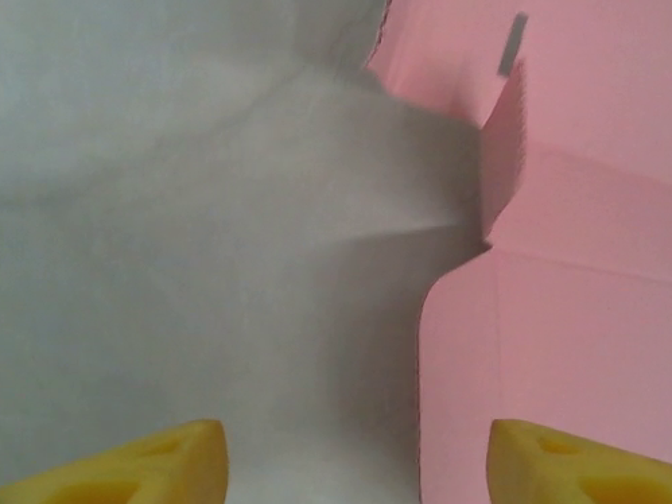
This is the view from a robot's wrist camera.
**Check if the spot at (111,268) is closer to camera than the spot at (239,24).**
Yes.

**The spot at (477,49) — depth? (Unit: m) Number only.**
0.164

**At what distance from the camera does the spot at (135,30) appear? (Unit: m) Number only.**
0.173

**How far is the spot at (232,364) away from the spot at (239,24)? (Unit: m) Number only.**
0.116

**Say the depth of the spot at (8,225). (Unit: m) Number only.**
0.147

